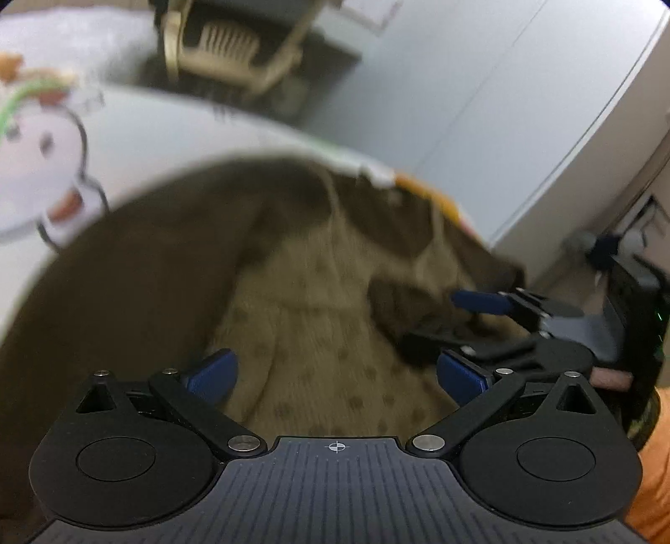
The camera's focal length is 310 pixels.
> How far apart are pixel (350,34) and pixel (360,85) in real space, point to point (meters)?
roughly 0.262m
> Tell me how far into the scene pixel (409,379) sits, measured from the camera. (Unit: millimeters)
Looks like 196mm.
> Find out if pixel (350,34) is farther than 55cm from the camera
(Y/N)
Y
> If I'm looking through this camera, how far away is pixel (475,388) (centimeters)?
I'd estimate 10.1cm.
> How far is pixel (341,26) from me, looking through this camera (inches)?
Pixel (341,26) sits about 42.2in away.
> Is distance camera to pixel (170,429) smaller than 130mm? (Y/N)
Y
